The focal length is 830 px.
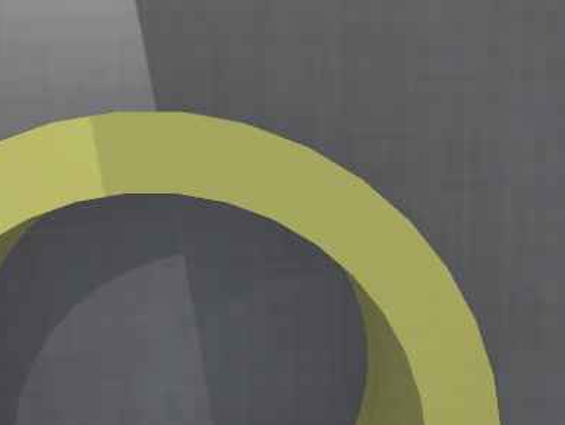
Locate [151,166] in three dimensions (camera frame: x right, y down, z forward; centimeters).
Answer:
(-1.7, -0.6, 10.9)

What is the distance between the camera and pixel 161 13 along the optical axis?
0.503 ft

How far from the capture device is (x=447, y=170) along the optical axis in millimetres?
161

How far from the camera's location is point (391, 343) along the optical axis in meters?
0.129

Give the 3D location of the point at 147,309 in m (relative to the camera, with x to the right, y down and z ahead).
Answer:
(-0.026, 0.019, 0.160)

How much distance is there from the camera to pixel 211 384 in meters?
0.162

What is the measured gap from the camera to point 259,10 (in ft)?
0.507

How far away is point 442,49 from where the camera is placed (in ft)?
0.518

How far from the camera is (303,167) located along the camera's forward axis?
110mm

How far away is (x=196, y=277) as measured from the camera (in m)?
0.159

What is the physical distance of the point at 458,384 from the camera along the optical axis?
115 millimetres
